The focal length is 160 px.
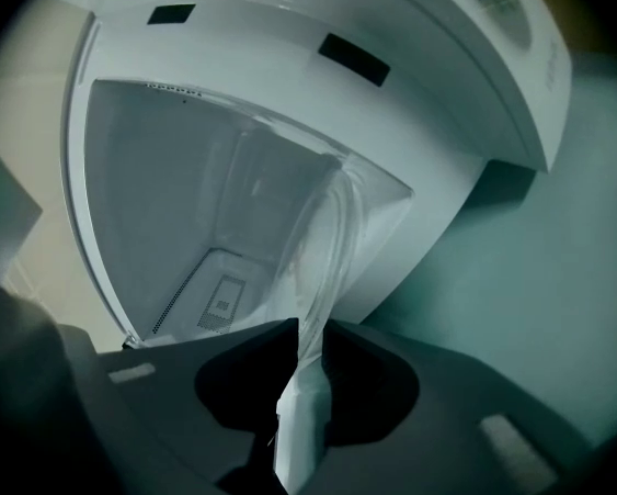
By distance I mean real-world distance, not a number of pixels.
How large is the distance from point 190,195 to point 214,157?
72 mm

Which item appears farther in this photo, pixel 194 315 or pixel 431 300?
pixel 194 315

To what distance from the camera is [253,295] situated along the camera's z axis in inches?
13.12

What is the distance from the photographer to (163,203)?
15.6 cm

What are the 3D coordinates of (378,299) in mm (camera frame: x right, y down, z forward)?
(45, 33, 100)

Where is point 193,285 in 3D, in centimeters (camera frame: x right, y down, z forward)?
(-21.3, 7.2, 27.1)

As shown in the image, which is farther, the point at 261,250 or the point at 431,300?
the point at 261,250

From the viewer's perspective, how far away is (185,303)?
9.49 inches

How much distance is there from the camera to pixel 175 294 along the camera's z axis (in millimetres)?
233

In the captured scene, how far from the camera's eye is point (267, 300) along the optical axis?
1.013 ft

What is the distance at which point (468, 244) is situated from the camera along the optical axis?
0.071 m

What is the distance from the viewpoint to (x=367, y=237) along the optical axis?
0.329 ft

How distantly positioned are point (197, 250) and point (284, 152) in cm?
25.4

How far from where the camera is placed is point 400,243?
76 millimetres

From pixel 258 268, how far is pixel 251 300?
0.082 metres

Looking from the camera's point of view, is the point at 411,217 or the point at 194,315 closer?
the point at 411,217

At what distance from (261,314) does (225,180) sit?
0.264m
